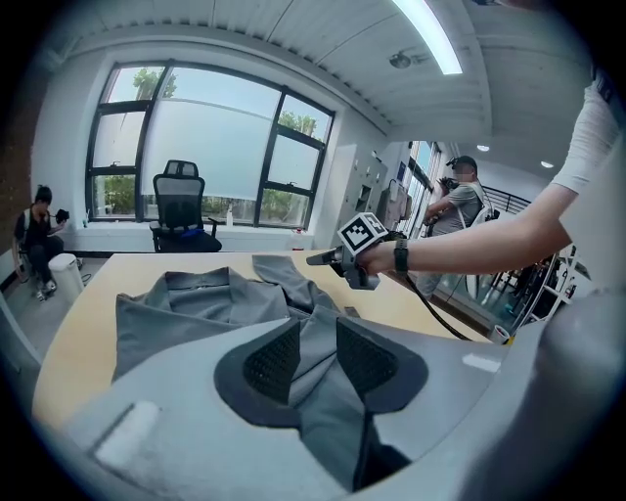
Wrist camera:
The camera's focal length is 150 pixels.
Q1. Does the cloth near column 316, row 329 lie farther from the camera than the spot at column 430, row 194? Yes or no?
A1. No.

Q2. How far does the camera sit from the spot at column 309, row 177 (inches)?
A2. About 91.3 in.

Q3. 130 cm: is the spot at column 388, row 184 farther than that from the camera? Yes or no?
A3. Yes.

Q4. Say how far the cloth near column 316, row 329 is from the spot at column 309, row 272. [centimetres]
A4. About 27.1 cm.

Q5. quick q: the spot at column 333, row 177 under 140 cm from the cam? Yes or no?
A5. No.

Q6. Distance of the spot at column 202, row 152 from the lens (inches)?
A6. About 55.1 in.

